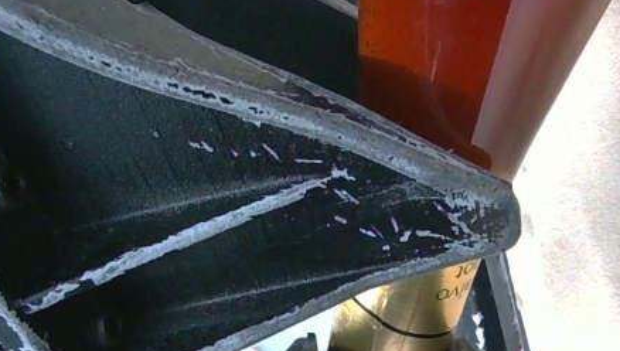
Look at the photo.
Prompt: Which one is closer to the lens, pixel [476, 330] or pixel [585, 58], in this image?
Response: pixel [585, 58]

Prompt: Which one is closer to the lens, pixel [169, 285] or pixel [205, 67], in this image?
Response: pixel [205, 67]

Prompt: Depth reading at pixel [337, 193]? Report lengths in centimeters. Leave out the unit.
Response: 9.6

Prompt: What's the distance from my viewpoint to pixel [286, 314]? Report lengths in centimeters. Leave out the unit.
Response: 10.4

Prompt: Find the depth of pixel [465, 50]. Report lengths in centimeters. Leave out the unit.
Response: 9.0

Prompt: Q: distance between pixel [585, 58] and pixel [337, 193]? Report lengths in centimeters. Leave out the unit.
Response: 11.2

